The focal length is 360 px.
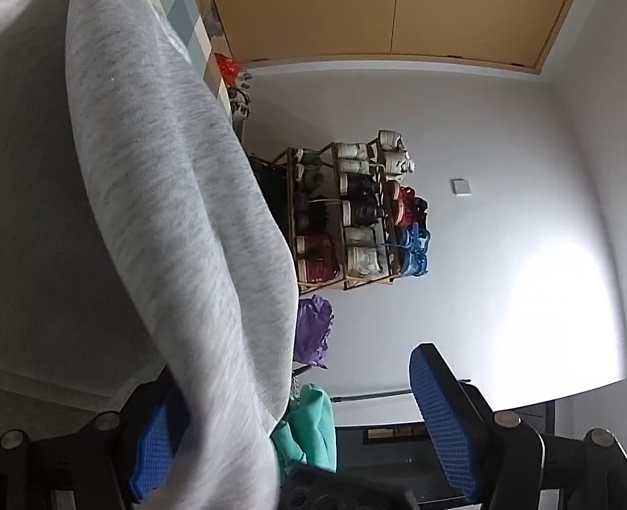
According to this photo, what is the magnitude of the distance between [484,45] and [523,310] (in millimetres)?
1607

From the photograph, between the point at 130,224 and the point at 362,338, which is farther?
the point at 362,338

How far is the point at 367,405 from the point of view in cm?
141.2

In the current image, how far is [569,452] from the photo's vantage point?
2.38 inches

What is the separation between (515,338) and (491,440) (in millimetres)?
1711

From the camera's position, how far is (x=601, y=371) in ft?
4.513

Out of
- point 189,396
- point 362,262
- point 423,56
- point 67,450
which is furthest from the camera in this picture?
point 423,56

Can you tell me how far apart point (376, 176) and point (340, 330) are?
2.220ft

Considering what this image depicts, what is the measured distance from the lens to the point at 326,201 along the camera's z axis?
1482 millimetres

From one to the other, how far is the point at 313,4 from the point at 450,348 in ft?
6.134

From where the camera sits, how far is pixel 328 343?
59.48 inches

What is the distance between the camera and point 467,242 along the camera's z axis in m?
1.633

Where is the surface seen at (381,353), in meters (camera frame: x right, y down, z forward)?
(0.295, 0.426, 1.487)

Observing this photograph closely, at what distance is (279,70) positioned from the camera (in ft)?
6.661

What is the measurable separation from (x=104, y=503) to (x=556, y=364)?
6.290 feet

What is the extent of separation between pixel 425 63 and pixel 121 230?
7.783ft

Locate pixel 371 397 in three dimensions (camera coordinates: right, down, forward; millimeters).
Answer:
(249, 603, 1421)

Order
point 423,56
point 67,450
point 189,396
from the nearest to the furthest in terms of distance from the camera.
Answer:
point 67,450 → point 189,396 → point 423,56

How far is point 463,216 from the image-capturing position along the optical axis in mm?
1676

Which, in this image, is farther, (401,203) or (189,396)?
(401,203)

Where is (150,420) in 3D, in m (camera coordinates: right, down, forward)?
(-0.039, 0.039, 0.072)

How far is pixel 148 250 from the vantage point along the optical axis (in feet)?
0.265

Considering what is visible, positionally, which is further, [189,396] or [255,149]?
[255,149]
